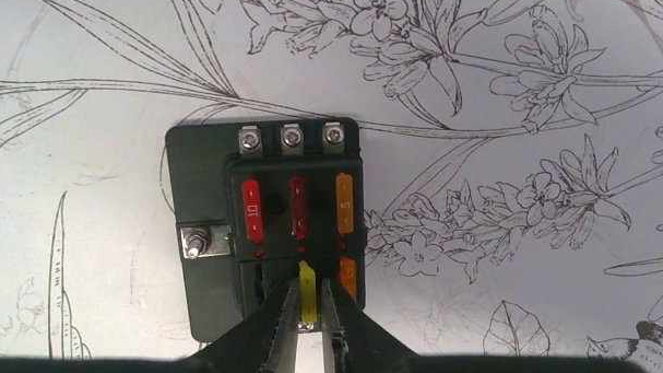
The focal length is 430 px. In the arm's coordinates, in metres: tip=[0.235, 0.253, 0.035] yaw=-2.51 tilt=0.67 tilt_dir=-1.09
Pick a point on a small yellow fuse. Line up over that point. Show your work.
Small yellow fuse: pixel (307, 277)
Going straight down, the gripper lands at: (300, 288)
Offset right in the picture ≈ 0.002 m
Offset up in the picture ≈ 0.003 m
Picture right, in the arm's axes = (cos(yaw), sin(yaw)) = (cos(-2.51), sin(-2.51)) = (-0.807, -0.590)
Picture up, in the arm's axes = (-sin(yaw), cos(yaw)) = (0.590, -0.807)
Move = offset right × picture right + offset up × picture up = 0.002 × (-0.807, -0.590) + 0.003 × (0.590, -0.807) = (0.000, -0.004) m
New position = tip + move = (0.235, 0.253) + (0.000, -0.004) = (0.235, 0.249) m
Distance to move = √(0.000² + (-0.004)²) = 0.004 m
Lined up to begin with (within 0.02 m)? 0.004 < 0.02, so yes
